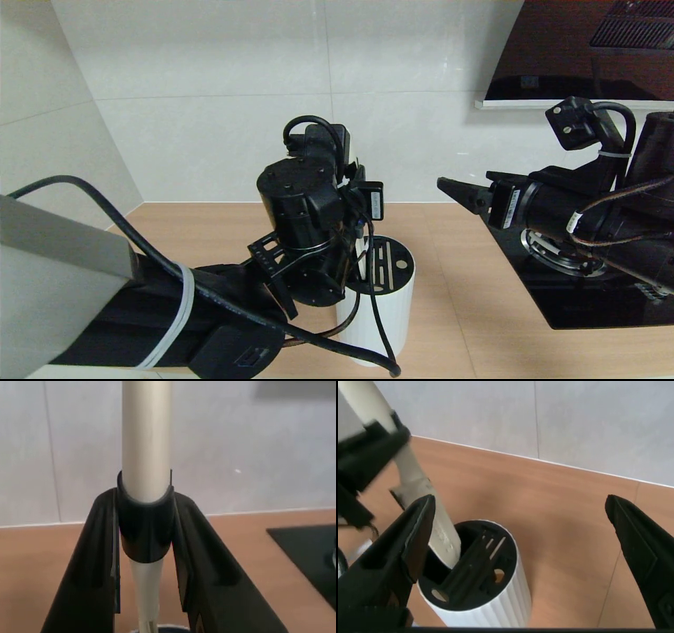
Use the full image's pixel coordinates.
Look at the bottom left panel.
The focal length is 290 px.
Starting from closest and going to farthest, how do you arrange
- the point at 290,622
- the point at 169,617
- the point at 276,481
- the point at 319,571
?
1. the point at 169,617
2. the point at 290,622
3. the point at 319,571
4. the point at 276,481

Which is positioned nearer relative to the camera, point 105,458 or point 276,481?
point 105,458

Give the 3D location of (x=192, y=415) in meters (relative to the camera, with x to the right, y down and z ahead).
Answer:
(0.049, -0.195, 0.628)

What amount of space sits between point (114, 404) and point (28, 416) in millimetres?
170

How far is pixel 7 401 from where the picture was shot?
50.1 cm

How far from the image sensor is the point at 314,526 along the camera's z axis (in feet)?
2.67

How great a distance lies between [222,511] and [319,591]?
0.975 feet

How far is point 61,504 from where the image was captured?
66.2 cm

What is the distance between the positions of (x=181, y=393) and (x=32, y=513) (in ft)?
1.40

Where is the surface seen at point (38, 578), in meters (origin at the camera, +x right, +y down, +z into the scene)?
(-0.244, 0.135, 0.503)

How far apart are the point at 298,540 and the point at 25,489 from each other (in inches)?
26.29

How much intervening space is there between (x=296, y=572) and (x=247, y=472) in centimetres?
26.5

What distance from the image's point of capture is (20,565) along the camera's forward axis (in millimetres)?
521

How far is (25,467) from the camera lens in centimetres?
58.3

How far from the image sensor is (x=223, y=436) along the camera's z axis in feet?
2.23

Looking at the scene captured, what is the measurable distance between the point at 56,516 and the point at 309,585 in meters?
0.57

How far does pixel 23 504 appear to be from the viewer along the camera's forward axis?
24.57 inches

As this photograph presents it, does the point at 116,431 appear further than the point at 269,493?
No

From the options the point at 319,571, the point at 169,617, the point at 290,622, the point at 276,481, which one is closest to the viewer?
the point at 169,617

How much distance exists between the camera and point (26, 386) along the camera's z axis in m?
0.50

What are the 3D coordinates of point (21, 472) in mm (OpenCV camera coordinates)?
(-322, -78, 587)

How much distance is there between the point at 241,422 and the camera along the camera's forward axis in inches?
26.54

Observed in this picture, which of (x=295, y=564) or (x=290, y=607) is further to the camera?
(x=295, y=564)
